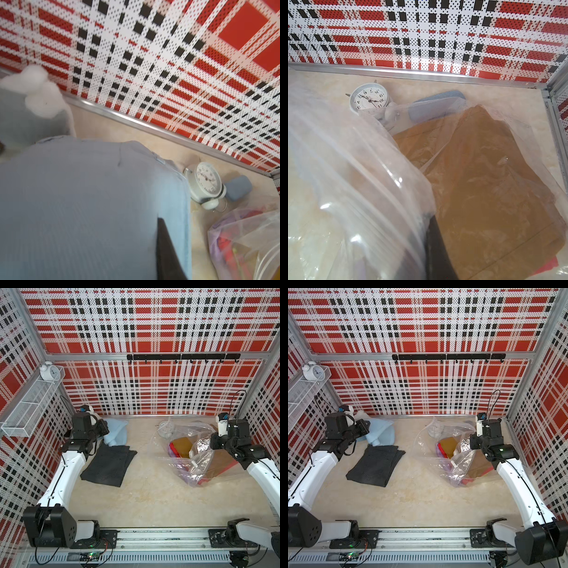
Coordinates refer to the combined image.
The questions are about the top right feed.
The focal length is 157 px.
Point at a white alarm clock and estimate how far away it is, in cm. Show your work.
Position in the image: (369, 98)
Opposite edges: (350, 99), (387, 93)
Apparent size = sqrt((387 - 350)^2 + (99 - 93)^2) = 37 px
True size: about 10.2 cm
Distance from the camera = focal length * true size / apparent size = 157 * 10.2 / 37 = 43.3 cm
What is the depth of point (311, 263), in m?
0.306
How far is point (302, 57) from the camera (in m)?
0.558
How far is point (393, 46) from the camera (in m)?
0.489
